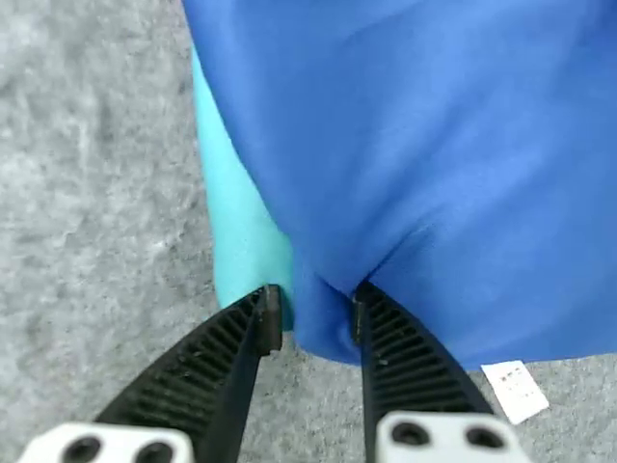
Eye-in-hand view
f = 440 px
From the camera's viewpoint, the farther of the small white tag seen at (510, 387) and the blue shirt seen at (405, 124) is the small white tag.
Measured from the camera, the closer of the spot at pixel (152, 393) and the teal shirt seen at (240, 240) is the spot at pixel (152, 393).
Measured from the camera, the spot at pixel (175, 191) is 149 millimetres away.
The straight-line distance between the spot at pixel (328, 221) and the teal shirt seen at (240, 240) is 30 millimetres.
